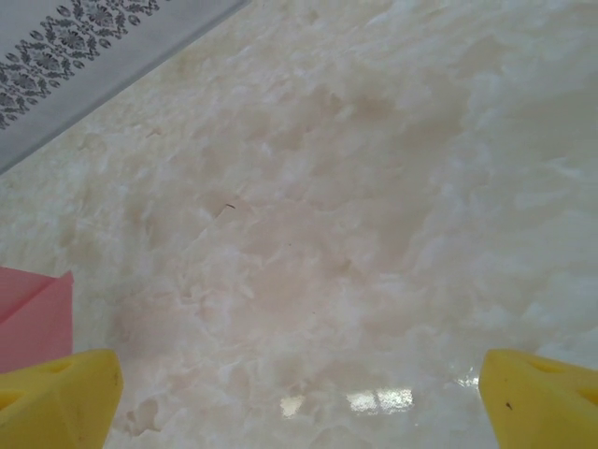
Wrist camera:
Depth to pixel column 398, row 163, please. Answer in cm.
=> 26.6 cm
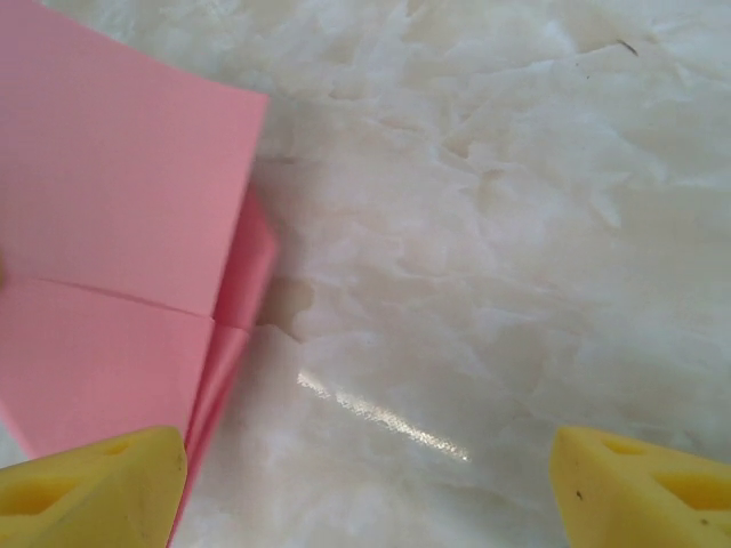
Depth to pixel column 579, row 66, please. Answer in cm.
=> 20.7 cm
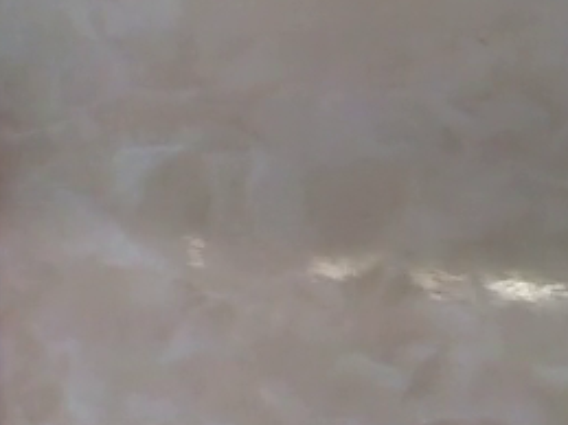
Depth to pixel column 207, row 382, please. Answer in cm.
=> 18.9 cm
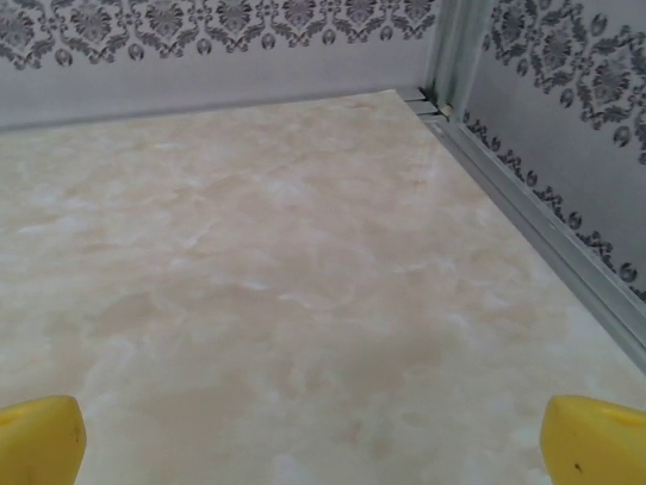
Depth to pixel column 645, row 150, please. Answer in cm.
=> 30.1 cm
